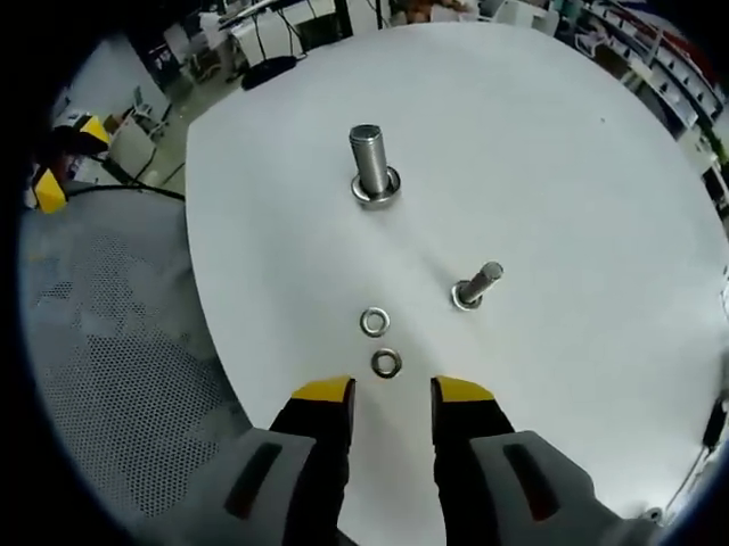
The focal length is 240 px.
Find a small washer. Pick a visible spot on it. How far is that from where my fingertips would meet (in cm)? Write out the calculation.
Where the fingertips would meet: at (399, 371), depth ≈ 12.8 cm
Small washer: at (373, 312), depth ≈ 15.8 cm
Ahead = object depth - fingertip depth = 15.8 - 12.8 = 3.0 cm
Right of the fingertips ≈ -1.6 cm
Down from the fingertips ≈ -3.0 cm
Distance = sqrt(ahead^2 + right^2 + down^2) = sqrt(3.0^2 + (-1.6)^2 + (-3.0)^2) = 4.5 cm
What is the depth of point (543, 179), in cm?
17.8
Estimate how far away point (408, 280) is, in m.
0.163
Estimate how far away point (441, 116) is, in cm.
21.1
